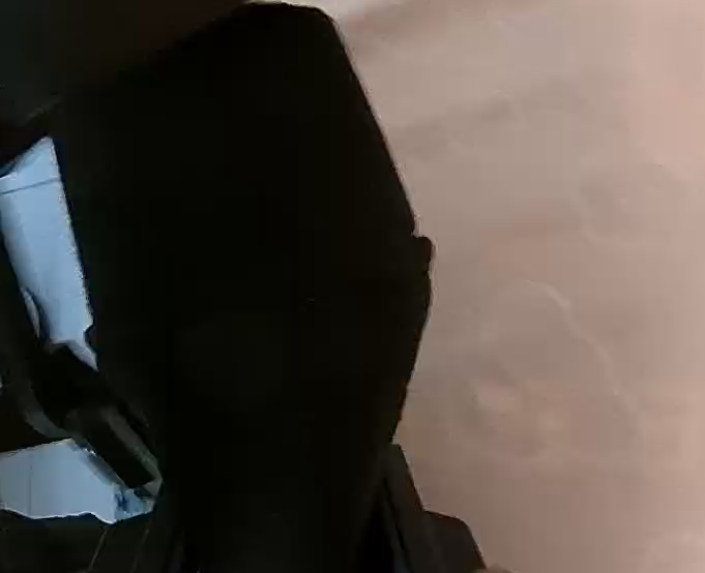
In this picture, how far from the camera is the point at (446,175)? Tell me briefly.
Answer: Estimated at 268mm.
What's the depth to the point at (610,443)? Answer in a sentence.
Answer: Its depth is about 222mm.
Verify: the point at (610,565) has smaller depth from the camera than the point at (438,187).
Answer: yep
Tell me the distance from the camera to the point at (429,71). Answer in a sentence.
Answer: It's roughly 284mm from the lens.
